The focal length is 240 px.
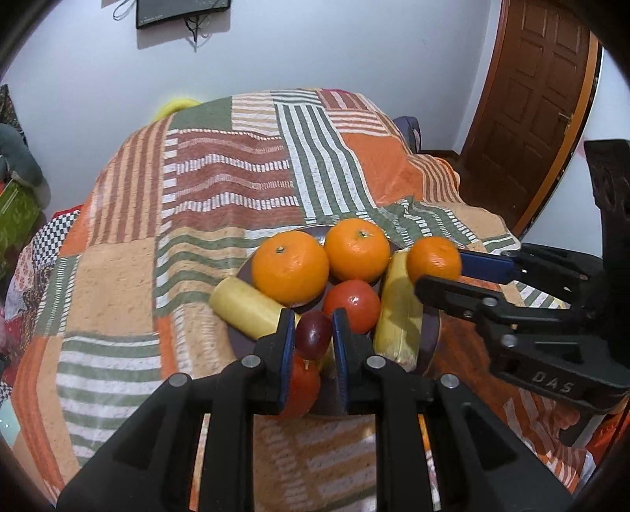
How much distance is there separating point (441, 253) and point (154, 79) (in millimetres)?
1200

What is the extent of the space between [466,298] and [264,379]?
101 mm

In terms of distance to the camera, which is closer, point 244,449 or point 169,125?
point 244,449

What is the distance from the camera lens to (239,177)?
300 millimetres

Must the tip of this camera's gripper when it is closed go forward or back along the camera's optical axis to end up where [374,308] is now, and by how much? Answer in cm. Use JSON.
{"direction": "forward", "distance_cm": 5.2}

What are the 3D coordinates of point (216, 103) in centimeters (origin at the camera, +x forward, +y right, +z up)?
(37.2, -19.1, 28.8)

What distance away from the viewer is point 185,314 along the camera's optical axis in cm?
17.9

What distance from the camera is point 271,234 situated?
0.28 metres

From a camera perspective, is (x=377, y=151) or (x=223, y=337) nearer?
(x=223, y=337)

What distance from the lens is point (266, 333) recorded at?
0.17 m

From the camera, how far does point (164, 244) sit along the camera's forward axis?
0.768 feet

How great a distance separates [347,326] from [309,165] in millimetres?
291

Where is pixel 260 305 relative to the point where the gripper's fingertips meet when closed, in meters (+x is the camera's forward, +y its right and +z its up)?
(0.040, -0.040, -0.003)

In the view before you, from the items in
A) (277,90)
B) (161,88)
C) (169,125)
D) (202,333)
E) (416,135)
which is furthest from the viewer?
(416,135)

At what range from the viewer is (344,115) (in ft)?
1.45

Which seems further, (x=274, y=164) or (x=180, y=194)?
(x=274, y=164)

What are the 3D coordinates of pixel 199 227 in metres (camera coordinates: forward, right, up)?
(0.252, -0.133, 0.030)

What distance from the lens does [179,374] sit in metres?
0.07

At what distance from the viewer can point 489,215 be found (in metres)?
0.34

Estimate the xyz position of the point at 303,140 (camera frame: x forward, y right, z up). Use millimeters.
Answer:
(377, -21, 192)

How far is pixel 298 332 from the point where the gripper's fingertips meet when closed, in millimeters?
14

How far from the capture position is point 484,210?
1.133ft

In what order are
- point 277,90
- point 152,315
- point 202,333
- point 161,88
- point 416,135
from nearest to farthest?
point 202,333 < point 152,315 < point 277,90 < point 161,88 < point 416,135

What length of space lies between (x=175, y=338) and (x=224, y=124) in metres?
0.34

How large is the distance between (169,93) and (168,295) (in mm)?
1055

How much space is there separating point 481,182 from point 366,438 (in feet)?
7.13

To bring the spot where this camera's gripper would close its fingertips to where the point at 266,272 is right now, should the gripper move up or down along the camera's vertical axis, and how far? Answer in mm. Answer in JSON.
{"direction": "up", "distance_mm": 20}
